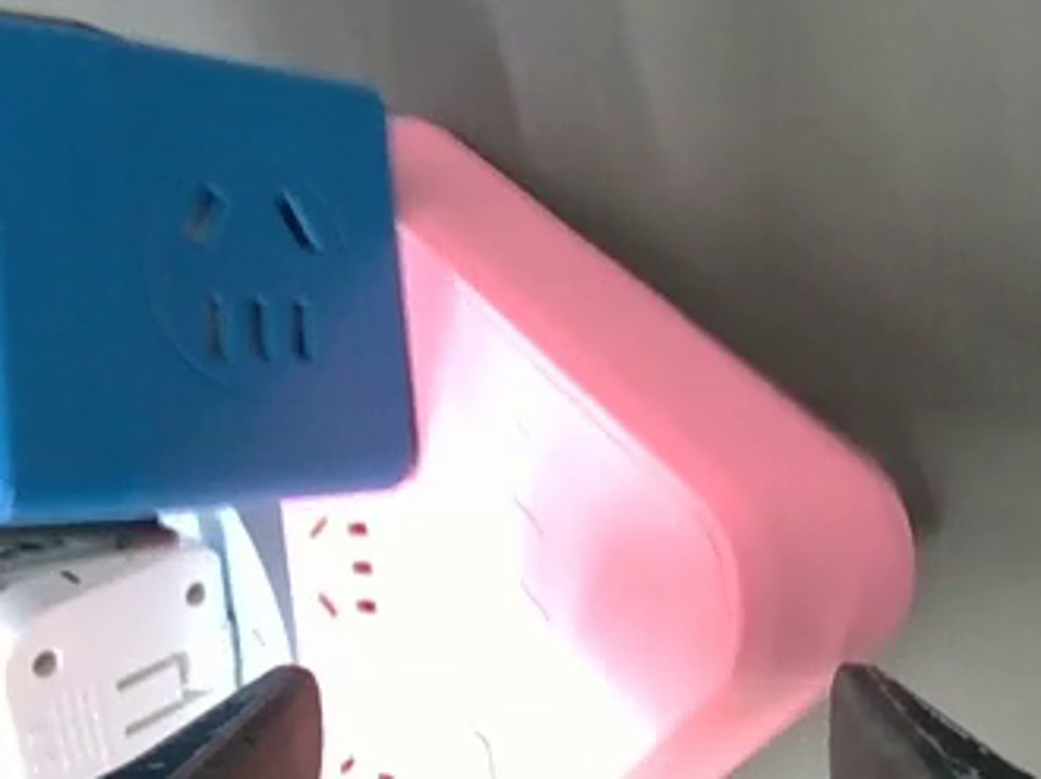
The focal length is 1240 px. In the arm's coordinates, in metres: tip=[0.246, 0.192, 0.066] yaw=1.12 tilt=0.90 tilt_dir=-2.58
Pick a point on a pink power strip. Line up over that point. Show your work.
Pink power strip: pixel (629, 562)
Spot straight below the gripper: (620, 662)
Offset right in the image ≈ -0.001 m
Offset up in the image ≈ 0.013 m
Image right, in the arm's axes = (cos(yaw), sin(yaw)) = (cos(1.12), sin(1.12)) = (0.436, 0.900)
Image up, in the arm's axes = (-sin(yaw), cos(yaw)) = (-0.900, 0.436)
Move = offset right × image right + offset up × image up = -0.001 × (0.436, 0.900) + 0.013 × (-0.900, 0.436) = (-0.012, 0.005) m
Goal = tip + move = (0.246, 0.192) + (-0.012, 0.005) = (0.234, 0.197) m
Length of the move = √((-0.012)² + 0.005²) = 0.013 m
Lined up before the move (within 0.02 m)? 0.013 < 0.02, so yes
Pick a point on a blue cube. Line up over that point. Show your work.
Blue cube: pixel (118, 272)
Spot straight below the gripper: (620, 662)
Offset right in the image ≈ -0.054 m
Offset up in the image ≈ 0.044 m
Image right, in the arm's axes = (cos(yaw), sin(yaw)) = (cos(1.12), sin(1.12)) = (0.436, 0.900)
Image up, in the arm's axes = (-sin(yaw), cos(yaw)) = (-0.900, 0.436)
Move = offset right × image right + offset up × image up = -0.054 × (0.436, 0.900) + 0.044 × (-0.900, 0.436) = (-0.063, -0.029) m
Goal = tip + move = (0.246, 0.192) + (-0.063, -0.029) = (0.183, 0.163) m
Length of the move = √((-0.063)² + (-0.029)²) = 0.069 m
Lined up before the move (within 0.02 m)? 0.069 ≥ 0.02, so no
